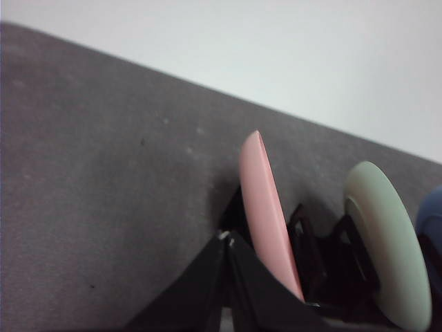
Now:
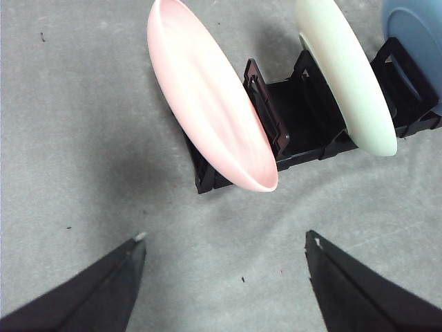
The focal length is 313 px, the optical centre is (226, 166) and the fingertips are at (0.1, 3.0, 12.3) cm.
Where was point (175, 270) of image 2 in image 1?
out of view
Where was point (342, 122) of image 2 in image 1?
[376, 285]
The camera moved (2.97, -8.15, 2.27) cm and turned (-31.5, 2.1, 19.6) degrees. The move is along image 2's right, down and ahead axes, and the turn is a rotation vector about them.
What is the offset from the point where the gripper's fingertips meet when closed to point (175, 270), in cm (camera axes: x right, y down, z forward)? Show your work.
Match in image 1: out of view, so can't triangulate
Depth ≈ 31.5 cm
Right of the camera = (x − centre x) × depth ÷ focal length = (175 − 226) × 31.5 ÷ 313 = -5.1 cm
Down from the camera = (y − centre y) × depth ÷ focal length = (270 − 166) × 31.5 ÷ 313 = 10.5 cm
From the fingertips = (right, down, depth) − fingertips = (-5.1, 10.5, 31.5) − (0.1, 3.0, 12.3) = (-5.2, 7.5, 19.2) cm
Is that point where the fingertips would close? no
